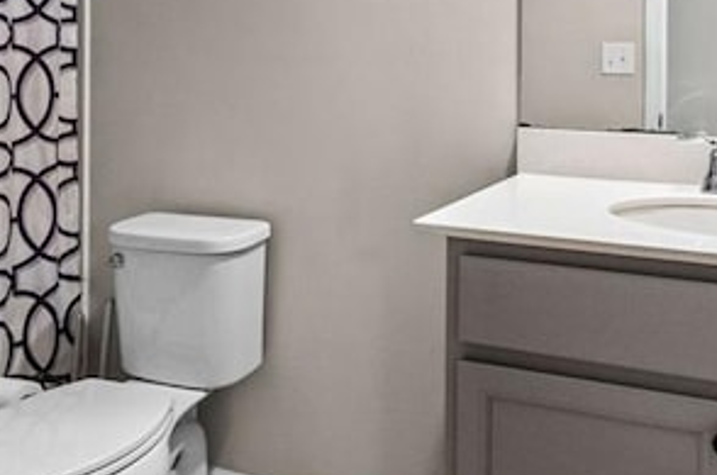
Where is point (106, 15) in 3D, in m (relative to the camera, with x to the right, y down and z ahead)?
(-0.67, -0.60, 2.20)

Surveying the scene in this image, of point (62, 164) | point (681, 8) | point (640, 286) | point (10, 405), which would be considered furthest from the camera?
point (62, 164)

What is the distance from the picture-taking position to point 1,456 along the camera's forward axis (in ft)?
5.26

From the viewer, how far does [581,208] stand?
4.54ft

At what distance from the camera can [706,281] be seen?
1.11m

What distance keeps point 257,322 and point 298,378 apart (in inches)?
7.0

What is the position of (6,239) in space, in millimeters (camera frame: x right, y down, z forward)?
(-853, -4, 2098)

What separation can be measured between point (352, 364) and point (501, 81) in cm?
77

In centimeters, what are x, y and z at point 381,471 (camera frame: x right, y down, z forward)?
(6, 54, 202)

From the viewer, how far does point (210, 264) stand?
1940 millimetres

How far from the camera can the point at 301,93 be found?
6.44 feet

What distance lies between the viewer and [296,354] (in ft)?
6.85

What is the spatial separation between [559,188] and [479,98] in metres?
0.31

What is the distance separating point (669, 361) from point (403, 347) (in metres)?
0.86

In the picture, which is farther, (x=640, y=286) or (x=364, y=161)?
(x=364, y=161)

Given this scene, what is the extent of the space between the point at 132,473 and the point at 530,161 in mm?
981

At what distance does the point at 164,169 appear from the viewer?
2.19 meters

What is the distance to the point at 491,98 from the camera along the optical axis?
5.72 feet

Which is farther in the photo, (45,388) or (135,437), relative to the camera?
(45,388)

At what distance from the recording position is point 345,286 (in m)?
2.00

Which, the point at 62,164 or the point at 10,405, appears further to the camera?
the point at 62,164

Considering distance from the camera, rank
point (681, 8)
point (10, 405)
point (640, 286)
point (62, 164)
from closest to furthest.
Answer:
point (640, 286), point (681, 8), point (10, 405), point (62, 164)

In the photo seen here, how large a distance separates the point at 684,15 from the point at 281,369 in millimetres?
1264
